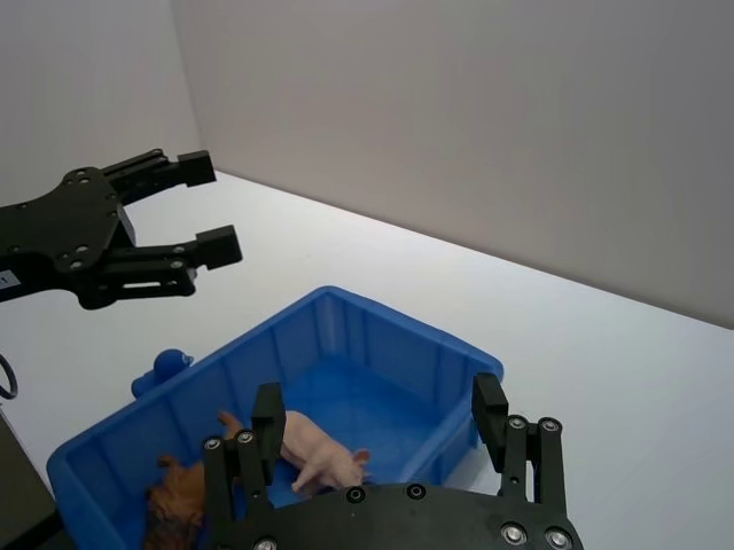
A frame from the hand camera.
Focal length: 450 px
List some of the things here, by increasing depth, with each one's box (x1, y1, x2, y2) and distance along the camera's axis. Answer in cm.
brown toy animal: [143, 411, 243, 550]; 26.5 cm
pink toy pig: [281, 410, 370, 495]; 30.8 cm
blue toy: [131, 348, 194, 399]; 37.8 cm
blue plastic bin: [47, 288, 503, 549]; 40.0 cm

